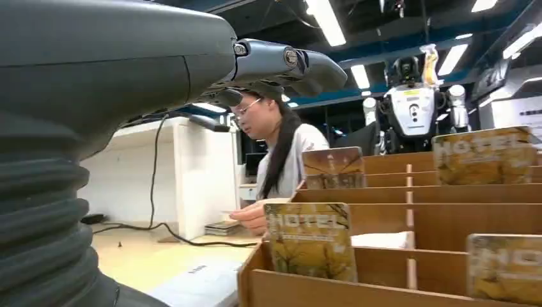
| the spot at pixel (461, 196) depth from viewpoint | 19 centimetres |
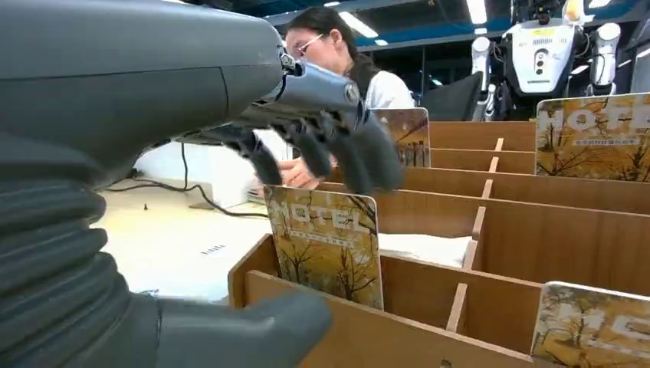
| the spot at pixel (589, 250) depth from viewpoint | 14 centimetres |
